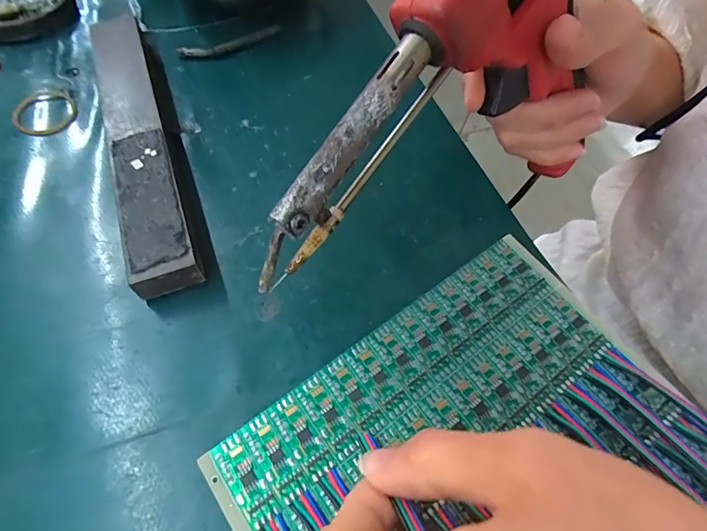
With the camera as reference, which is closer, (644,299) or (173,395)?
(173,395)

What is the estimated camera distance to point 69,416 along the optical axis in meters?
0.167

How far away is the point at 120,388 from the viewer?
172mm

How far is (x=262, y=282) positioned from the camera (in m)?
0.158

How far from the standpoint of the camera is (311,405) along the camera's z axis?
0.169m

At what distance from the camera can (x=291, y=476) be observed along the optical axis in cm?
15.8

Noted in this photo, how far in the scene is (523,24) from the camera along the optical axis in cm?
17.4

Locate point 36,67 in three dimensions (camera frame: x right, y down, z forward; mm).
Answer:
(-203, -126, 268)

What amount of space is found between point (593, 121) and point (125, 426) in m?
0.255

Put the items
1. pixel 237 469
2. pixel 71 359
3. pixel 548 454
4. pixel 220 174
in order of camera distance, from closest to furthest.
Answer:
pixel 548 454 < pixel 237 469 < pixel 71 359 < pixel 220 174

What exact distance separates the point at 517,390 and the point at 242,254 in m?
0.134

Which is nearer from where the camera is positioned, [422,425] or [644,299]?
[422,425]

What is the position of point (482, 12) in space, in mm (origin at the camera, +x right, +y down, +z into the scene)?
(47, -92, 156)

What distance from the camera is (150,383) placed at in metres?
0.174

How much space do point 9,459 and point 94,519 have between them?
0.042 meters

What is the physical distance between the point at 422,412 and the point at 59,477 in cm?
13.6

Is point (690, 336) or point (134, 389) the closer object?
point (134, 389)

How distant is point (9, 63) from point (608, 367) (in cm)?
37.8

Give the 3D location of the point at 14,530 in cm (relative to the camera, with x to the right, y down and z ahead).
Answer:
(-11.7, 9.1, 14.8)

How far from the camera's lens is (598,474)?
10.3 cm

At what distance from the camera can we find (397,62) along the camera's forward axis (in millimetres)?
152

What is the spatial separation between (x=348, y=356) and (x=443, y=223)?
0.088 m

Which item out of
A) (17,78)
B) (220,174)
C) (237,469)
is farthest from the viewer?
(17,78)
